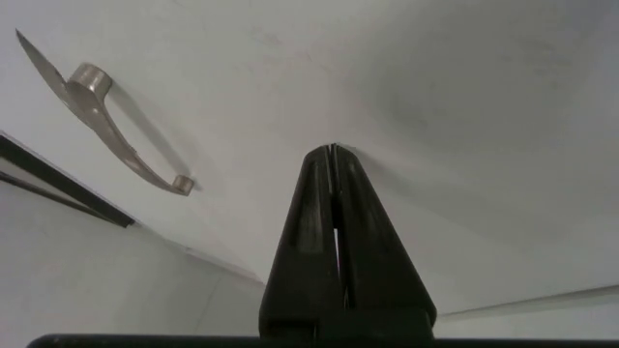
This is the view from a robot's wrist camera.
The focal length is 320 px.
camera to the spot at (x=24, y=275) distance pls 39.7 in
what depth is the spot at (x=322, y=116) at 7.2 in
What depth does the camera see the spot at (x=166, y=254) at? 39.6 in
Where along the depth axis is the spot at (x=77, y=249), counting from the camera? 40.8 in
What depth does the camera see the spot at (x=28, y=295) at? 38.3 in
